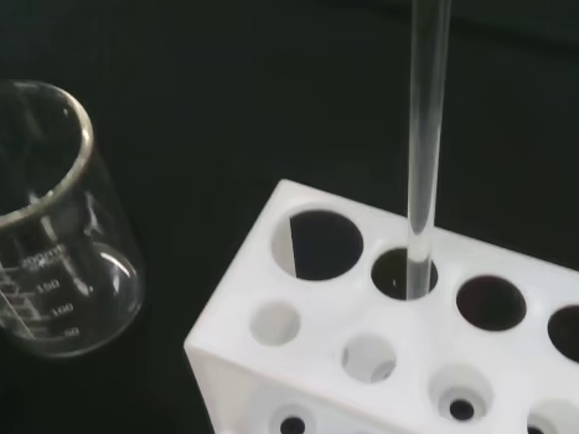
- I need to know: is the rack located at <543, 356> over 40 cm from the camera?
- no
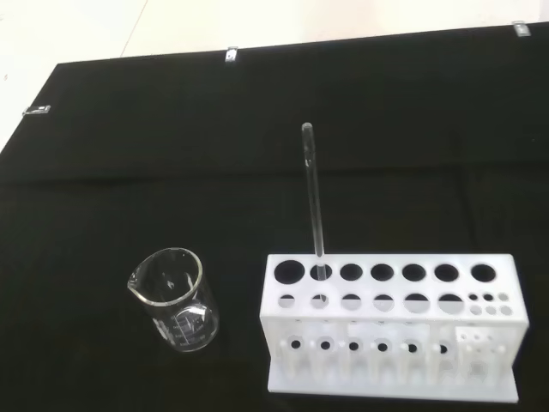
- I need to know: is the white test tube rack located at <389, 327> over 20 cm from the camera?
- yes
